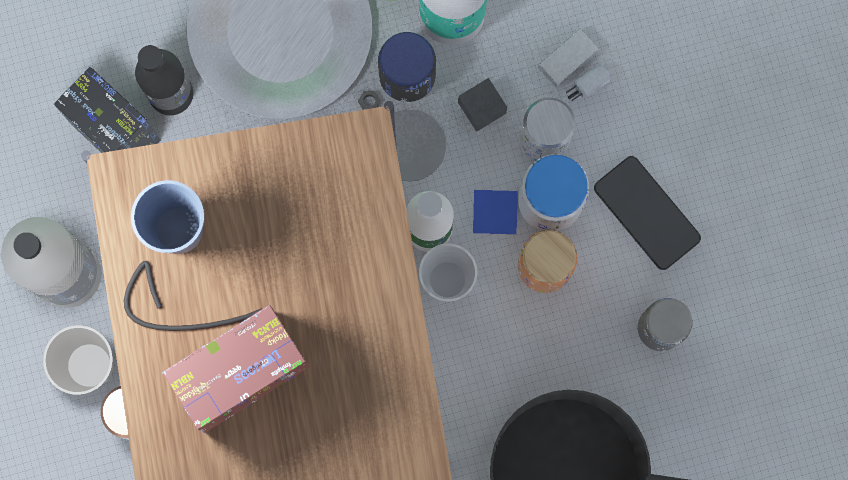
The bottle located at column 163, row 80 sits 9.2 feet from the camera.
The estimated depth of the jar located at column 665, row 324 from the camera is 9.3 feet.
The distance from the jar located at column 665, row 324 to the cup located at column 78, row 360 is 2.5 feet.
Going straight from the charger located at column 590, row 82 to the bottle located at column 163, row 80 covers 1.8 feet.
